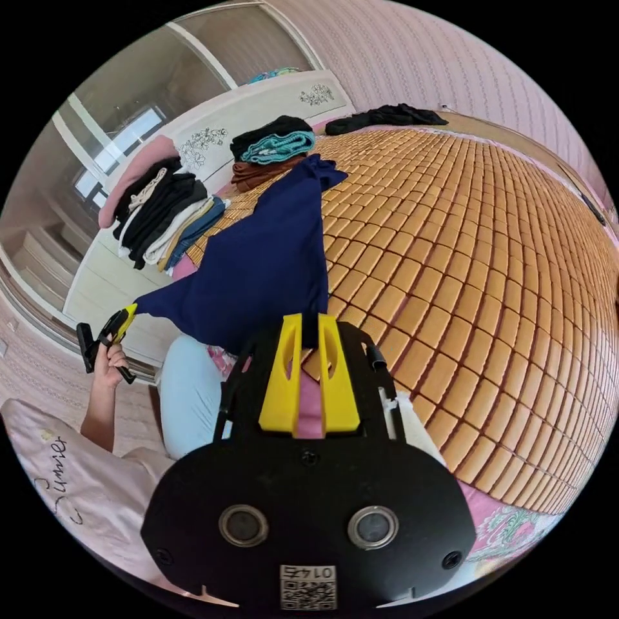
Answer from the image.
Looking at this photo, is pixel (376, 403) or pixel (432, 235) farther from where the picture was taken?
Pixel (432, 235).
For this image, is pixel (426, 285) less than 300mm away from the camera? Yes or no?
Yes.
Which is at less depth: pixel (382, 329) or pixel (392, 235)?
Pixel (382, 329).
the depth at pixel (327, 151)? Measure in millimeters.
466mm.
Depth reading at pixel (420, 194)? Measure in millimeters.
212mm.
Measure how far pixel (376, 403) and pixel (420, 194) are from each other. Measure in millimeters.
303mm.
